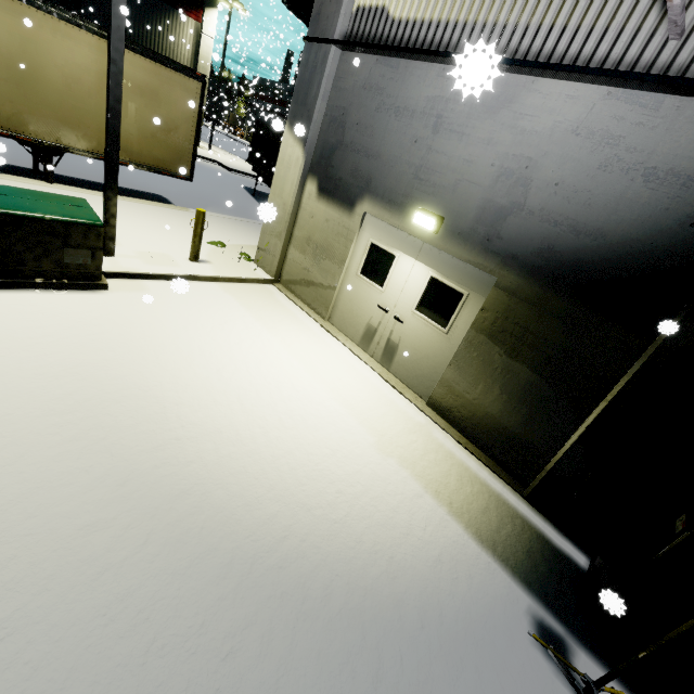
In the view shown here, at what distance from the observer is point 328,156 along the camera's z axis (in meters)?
7.35

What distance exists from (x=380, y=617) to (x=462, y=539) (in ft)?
4.85

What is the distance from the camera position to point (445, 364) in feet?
19.8

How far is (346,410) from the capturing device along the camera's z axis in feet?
17.7

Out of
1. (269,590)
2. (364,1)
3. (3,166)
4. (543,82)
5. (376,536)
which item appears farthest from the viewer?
(3,166)

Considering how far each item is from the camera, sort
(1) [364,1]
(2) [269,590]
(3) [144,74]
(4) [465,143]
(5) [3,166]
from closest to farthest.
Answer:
(2) [269,590] → (4) [465,143] → (1) [364,1] → (3) [144,74] → (5) [3,166]

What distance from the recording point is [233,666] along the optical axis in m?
2.43

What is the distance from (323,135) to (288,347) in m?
4.65

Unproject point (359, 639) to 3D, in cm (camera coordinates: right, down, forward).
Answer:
(10, 238, 283)

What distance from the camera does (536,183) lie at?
4734 mm

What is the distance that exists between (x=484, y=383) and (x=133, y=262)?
6898 mm

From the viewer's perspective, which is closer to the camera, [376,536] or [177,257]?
[376,536]

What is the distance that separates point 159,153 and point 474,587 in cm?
1228

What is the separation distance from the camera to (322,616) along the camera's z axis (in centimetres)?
287

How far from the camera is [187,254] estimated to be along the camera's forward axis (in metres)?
8.20

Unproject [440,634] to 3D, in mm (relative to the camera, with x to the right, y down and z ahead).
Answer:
(830, 2549, 3072)

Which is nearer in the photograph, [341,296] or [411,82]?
[411,82]

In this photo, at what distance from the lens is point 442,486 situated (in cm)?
469

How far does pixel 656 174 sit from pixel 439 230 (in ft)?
8.84

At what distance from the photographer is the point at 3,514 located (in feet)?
8.91

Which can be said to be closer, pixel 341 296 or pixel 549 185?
pixel 549 185

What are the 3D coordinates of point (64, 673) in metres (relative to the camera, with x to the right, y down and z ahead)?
(-1.74, 2.01, 2.14)

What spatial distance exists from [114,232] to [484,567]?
795 cm
